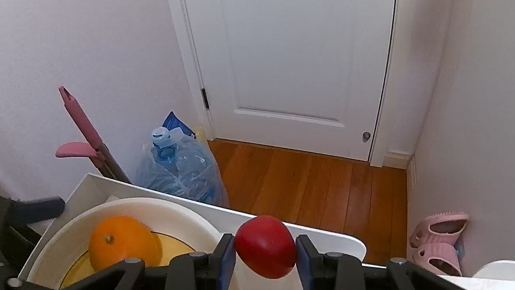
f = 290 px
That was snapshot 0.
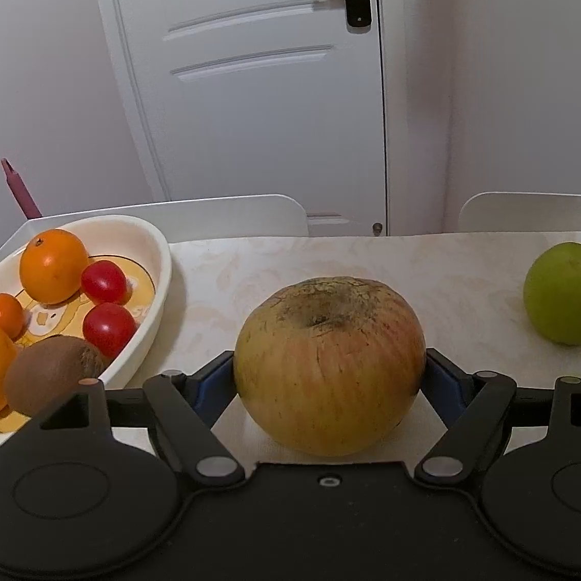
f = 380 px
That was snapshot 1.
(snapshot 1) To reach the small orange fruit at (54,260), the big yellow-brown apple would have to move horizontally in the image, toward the left.
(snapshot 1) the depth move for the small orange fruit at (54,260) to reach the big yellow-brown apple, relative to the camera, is closer
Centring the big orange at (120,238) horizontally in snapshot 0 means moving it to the right.
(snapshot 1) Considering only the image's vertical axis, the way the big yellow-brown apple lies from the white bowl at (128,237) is down.
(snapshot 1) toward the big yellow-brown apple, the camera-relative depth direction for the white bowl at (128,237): closer
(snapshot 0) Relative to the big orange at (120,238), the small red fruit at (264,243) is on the right in the image.
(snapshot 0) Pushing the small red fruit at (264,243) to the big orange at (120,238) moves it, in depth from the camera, farther
